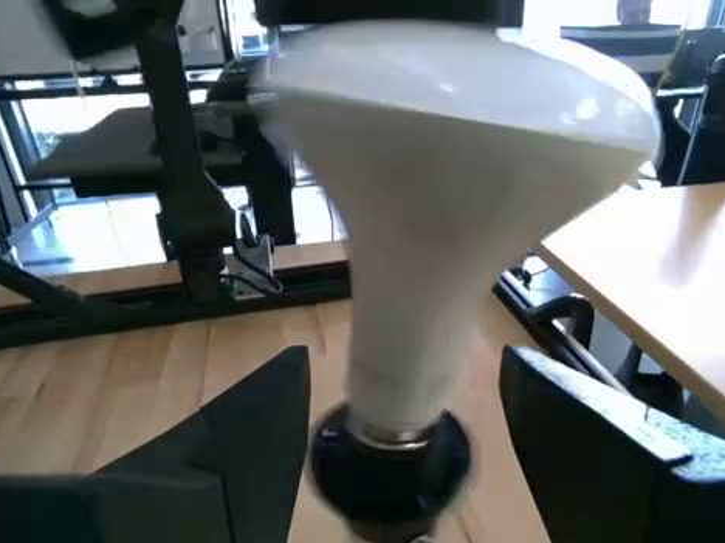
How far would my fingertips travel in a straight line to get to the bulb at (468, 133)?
5cm.
